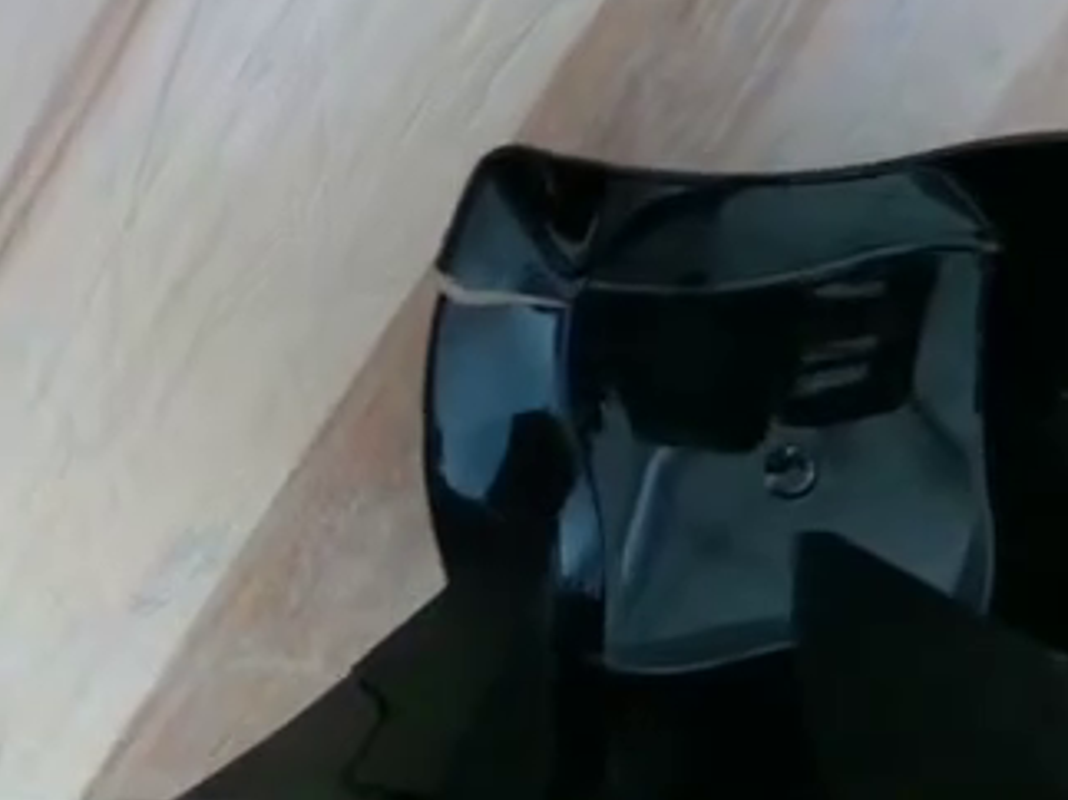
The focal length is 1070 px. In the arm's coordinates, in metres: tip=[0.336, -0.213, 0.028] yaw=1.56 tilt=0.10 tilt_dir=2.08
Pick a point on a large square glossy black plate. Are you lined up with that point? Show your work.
Large square glossy black plate: at (884, 408)
Spot straight below the gripper: (660, 572)
Offset right in the picture ~ 0.023 m
Offset up in the picture ~ 0.016 m
Picture right, in the arm's axes = (cos(yaw), sin(yaw)) = (cos(1.56), sin(1.56)) = (0.011, 1.000)
Picture up, in the arm's axes = (-sin(yaw), cos(yaw)) = (-1.000, 0.011)
Move = offset right * picture right + offset up * picture up = 0.023 * (0.011, 1.000) + 0.016 * (-1.000, 0.011) = (-0.016, 0.023) m
Target = tip + move = (0.336, -0.213) + (-0.016, 0.023) = (0.320, -0.190) m
Distance to move = sqrt((-0.016)**2 + 0.023**2) = 0.028 m
Lined up (within 0.02 m)? 0.028 >= 0.02, so no
